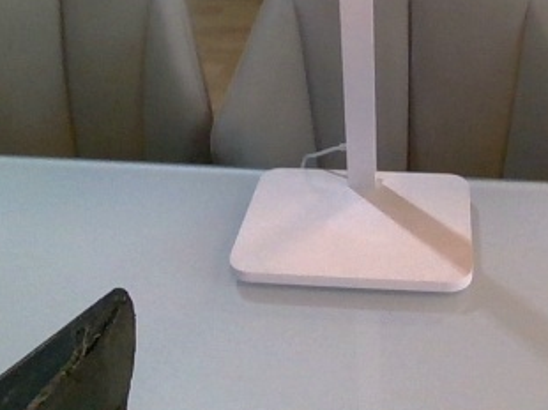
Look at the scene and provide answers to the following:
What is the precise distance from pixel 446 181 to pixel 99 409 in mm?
670

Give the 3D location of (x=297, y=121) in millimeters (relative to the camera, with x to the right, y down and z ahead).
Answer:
(32, -109, 912)

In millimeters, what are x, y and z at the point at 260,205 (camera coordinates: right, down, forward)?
(-11, 0, 721)

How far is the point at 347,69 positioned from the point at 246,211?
0.198 meters

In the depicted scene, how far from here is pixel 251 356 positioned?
591 mm

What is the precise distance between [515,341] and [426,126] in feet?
1.405

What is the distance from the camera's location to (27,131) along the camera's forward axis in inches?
40.69

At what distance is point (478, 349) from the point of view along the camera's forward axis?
572 millimetres

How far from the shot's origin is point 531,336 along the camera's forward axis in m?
0.575

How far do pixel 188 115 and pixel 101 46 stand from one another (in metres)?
0.160

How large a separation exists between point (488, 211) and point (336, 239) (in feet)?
0.567

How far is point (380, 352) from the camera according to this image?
0.581m

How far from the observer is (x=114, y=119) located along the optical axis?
1004 mm

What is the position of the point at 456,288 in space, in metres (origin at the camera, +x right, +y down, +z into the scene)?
(0.163, 0.075, 0.616)

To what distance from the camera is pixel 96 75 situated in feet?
3.257

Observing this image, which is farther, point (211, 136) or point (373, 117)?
point (211, 136)

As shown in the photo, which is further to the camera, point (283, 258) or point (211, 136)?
point (211, 136)

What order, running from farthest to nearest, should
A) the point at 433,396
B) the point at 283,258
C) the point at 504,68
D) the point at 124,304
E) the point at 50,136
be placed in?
the point at 50,136 → the point at 504,68 → the point at 283,258 → the point at 433,396 → the point at 124,304

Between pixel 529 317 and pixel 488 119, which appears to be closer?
pixel 529 317

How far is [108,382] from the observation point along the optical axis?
0.094 meters

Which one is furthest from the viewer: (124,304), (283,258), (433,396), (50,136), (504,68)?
(50,136)

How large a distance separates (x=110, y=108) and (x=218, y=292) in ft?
1.439

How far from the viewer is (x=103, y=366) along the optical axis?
0.301 ft
